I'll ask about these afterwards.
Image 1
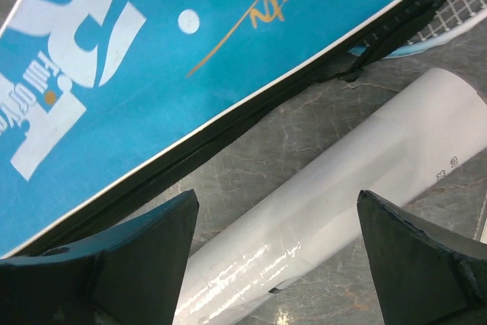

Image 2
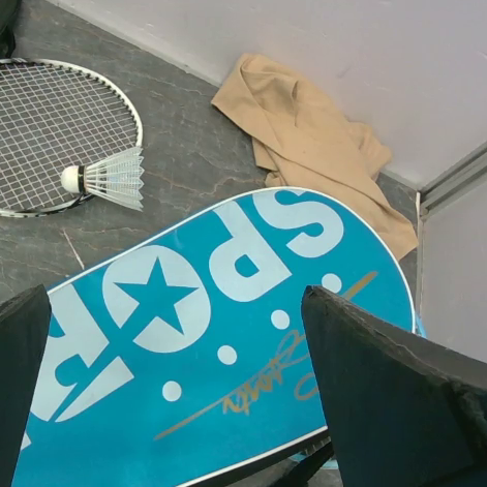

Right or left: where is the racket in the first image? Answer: right
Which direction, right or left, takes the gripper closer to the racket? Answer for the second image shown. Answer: left
